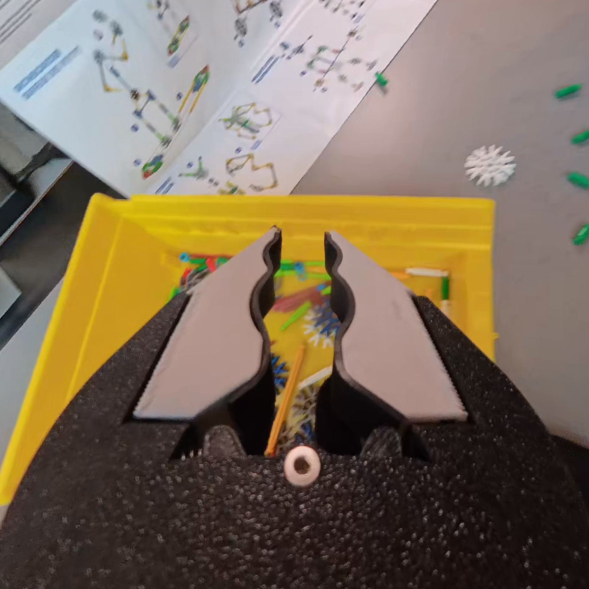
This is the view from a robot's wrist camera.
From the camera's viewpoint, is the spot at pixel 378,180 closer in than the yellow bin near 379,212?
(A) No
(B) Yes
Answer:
(A) No
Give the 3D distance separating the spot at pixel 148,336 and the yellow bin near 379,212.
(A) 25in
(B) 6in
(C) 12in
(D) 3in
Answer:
(B) 6in
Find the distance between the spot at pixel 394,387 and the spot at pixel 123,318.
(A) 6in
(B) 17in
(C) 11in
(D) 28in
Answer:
(C) 11in
